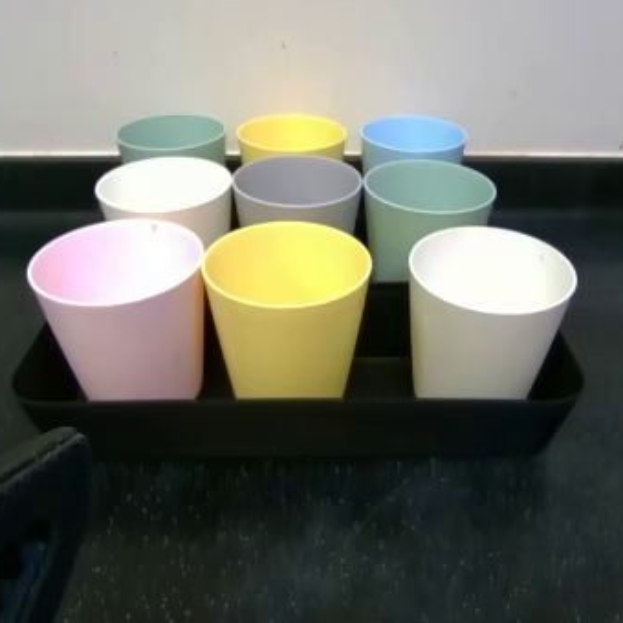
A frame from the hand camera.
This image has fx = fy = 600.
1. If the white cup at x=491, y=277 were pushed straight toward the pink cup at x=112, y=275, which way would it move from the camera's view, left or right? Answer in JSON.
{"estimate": "left"}
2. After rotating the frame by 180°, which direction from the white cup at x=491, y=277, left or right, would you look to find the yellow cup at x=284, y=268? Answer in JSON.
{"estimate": "right"}
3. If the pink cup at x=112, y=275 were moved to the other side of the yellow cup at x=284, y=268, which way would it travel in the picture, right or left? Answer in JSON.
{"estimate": "right"}
